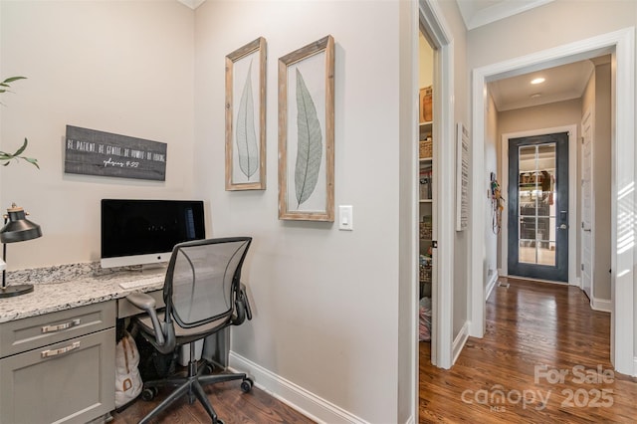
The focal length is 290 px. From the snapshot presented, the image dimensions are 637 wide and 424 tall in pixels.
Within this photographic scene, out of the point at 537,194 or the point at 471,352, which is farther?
the point at 537,194

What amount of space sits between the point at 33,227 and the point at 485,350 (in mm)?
3199

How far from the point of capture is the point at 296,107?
175 cm

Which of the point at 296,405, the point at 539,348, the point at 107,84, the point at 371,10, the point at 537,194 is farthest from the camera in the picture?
the point at 537,194

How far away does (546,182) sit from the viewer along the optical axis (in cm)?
474

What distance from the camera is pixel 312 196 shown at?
1680 mm

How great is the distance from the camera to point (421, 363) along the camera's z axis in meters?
2.24

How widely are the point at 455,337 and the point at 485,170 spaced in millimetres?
1617

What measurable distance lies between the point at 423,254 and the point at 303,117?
1832 millimetres

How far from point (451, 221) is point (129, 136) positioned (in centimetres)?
246

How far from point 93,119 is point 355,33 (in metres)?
1.82

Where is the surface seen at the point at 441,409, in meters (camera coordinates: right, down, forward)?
(0.73, 1.17, 1.75)

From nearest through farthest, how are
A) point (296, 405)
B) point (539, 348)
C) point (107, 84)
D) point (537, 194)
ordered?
point (296, 405)
point (107, 84)
point (539, 348)
point (537, 194)

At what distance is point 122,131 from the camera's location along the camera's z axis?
7.06 ft

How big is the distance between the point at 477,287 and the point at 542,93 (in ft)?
11.9

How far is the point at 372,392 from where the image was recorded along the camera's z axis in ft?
4.81

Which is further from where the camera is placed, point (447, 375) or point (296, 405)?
point (447, 375)

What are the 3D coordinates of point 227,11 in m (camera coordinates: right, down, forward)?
(-0.69, -1.52, 2.23)

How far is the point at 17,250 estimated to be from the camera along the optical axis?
172cm

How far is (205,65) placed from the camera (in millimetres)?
2445

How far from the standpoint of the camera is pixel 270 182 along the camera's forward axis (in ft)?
6.29

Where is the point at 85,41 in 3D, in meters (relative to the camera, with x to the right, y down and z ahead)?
(-1.56, -1.14, 1.98)
